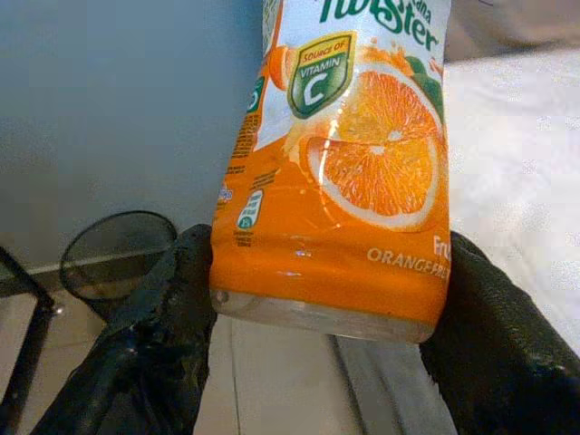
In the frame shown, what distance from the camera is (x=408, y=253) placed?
0.070 metres

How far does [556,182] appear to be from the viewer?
0.369 metres

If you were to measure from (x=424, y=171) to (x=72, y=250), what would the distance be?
1006mm

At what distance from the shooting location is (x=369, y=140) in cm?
7.7

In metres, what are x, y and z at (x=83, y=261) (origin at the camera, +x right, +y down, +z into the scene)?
(-0.517, 0.120, 0.915)

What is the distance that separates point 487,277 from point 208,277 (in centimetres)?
5.7

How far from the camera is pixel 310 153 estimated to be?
0.076 meters

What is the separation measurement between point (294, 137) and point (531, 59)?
61.0cm

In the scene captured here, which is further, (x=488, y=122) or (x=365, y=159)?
(x=488, y=122)

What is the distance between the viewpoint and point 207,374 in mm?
82

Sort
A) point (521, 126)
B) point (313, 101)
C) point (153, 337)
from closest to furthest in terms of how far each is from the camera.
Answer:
point (153, 337)
point (313, 101)
point (521, 126)

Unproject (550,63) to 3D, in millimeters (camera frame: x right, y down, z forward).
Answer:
(372, -214, 523)

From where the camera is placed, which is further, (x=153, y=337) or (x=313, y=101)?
(x=313, y=101)

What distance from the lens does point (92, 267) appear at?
2.997 ft

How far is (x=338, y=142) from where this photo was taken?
7.5cm

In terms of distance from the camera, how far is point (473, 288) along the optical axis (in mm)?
70

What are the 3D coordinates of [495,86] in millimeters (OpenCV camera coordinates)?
(277, -172, 494)

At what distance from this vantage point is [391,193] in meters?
0.073

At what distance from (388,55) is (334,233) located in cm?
4.5

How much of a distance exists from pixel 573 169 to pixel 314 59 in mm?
411

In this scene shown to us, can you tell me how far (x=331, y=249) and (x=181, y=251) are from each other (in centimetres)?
3.5

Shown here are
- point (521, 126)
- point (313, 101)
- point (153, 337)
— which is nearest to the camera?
point (153, 337)

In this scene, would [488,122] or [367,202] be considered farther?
[488,122]
